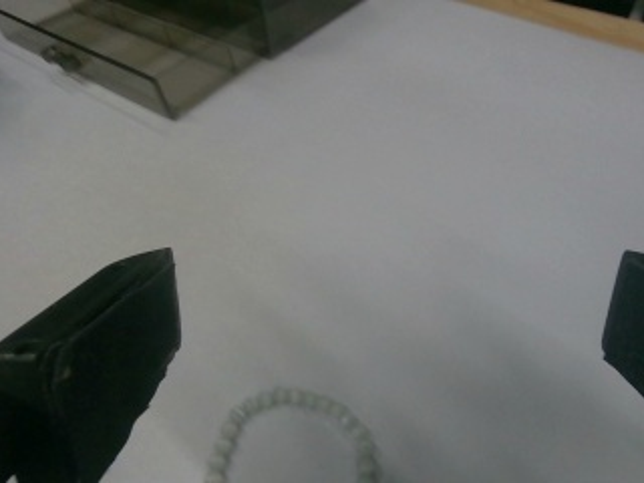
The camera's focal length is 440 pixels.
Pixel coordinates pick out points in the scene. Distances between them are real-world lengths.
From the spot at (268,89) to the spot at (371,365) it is 21.4 cm.
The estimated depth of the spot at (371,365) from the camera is 17.7 cm.
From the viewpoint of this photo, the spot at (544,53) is 31.5 cm away.
